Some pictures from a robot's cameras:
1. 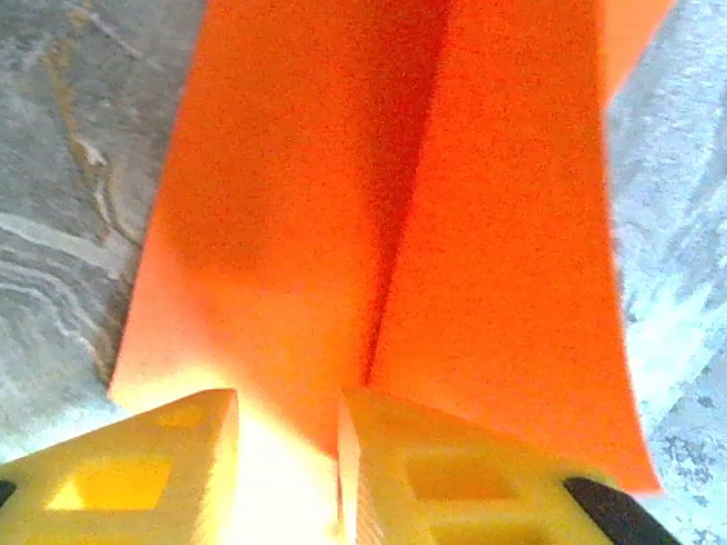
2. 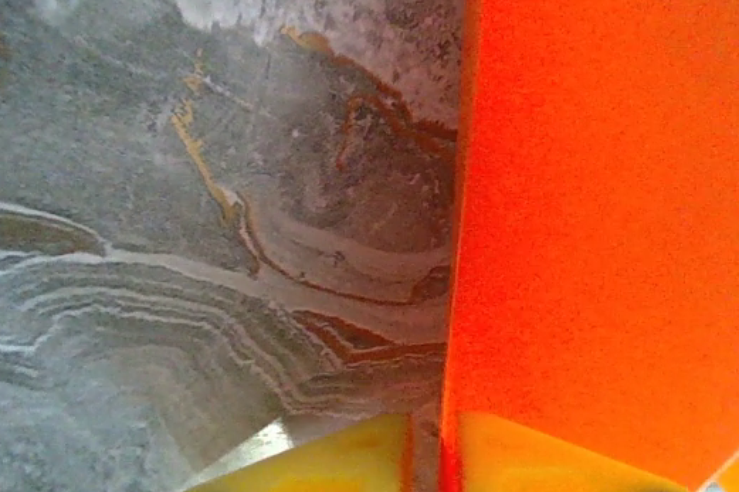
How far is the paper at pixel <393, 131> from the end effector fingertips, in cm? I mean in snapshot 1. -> 4.9 cm
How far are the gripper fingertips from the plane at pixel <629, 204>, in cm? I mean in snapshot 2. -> 5.4 cm
